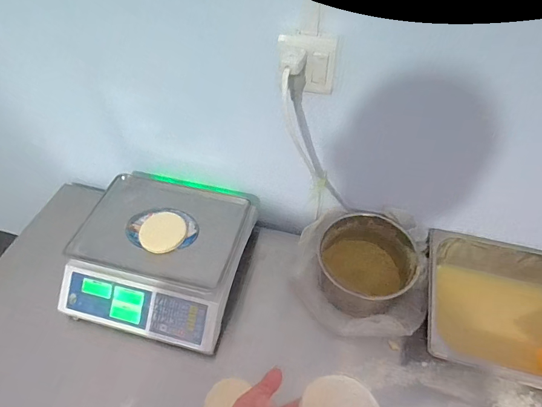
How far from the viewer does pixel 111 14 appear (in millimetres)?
1861

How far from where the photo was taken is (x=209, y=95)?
1.63 m

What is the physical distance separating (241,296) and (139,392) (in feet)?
1.03

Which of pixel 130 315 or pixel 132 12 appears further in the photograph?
pixel 132 12

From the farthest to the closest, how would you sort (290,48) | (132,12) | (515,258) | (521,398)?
1. (132,12)
2. (515,258)
3. (521,398)
4. (290,48)

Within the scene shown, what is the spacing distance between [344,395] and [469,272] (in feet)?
1.82

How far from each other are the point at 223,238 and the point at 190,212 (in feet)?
0.35

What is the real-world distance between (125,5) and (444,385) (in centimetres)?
207.1

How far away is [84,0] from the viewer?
1.75 m

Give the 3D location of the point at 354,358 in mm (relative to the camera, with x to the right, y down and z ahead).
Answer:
(159, 295, 685)

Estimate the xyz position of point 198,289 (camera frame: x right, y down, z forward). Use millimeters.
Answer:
(-138, 165, 686)

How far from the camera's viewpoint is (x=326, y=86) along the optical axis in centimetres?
55.1

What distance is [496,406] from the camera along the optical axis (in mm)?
629

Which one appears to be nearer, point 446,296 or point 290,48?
point 290,48

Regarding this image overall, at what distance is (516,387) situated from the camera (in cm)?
64.1

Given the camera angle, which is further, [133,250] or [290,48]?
[133,250]

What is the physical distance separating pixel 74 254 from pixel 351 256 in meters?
0.59

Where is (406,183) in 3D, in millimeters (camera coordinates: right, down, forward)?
(271, -39, 720)

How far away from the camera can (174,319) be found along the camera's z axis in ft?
2.26

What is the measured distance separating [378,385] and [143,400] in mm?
432

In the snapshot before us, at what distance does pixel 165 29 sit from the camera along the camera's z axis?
178.6 centimetres

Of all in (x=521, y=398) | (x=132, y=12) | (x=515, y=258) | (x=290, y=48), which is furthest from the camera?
(x=132, y=12)

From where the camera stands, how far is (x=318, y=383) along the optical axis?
427 mm
